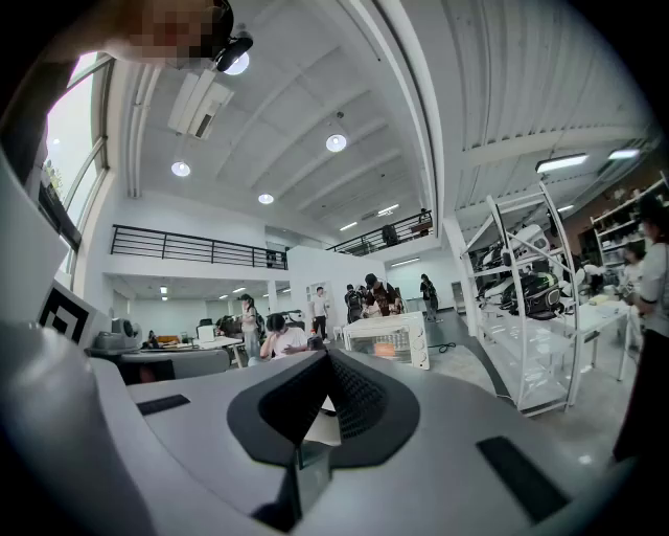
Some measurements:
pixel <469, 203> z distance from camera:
2.78 m.
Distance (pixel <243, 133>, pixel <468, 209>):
6.14 m.
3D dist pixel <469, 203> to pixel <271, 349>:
4.78 m.
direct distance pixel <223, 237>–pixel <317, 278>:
3.23 m.
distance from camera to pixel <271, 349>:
1.75 m.
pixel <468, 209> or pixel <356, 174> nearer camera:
Pixel <468, 209>.
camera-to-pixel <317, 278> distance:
5.16 m.
